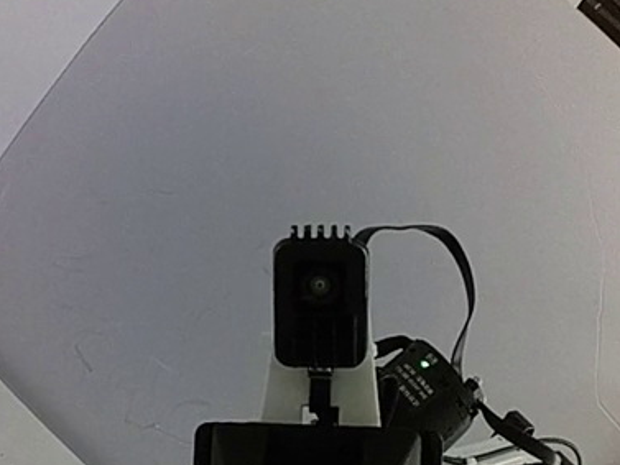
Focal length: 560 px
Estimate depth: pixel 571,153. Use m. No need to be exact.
approx. 0.71 m
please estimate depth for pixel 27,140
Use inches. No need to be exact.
approx. 30 in
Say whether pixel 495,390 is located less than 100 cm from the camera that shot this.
yes
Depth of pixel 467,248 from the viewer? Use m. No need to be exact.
approx. 0.72 m
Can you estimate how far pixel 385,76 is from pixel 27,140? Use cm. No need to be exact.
approx. 54 cm
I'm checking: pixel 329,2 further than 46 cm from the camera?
yes
